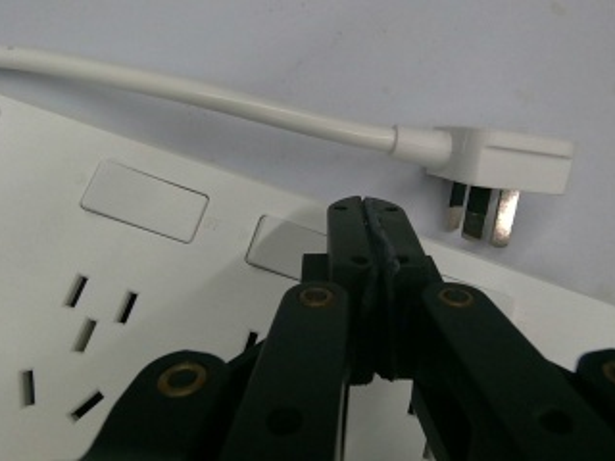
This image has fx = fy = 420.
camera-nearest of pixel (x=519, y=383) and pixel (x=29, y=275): Pixel (x=519, y=383)
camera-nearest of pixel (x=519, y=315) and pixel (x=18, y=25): Pixel (x=519, y=315)
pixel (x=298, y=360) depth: 0.06 metres
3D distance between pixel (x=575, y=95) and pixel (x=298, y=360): 0.16 metres
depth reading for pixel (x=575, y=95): 0.16 metres
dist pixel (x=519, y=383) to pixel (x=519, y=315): 0.07 metres
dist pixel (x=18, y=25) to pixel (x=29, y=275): 0.10 metres
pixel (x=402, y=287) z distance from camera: 0.08 metres
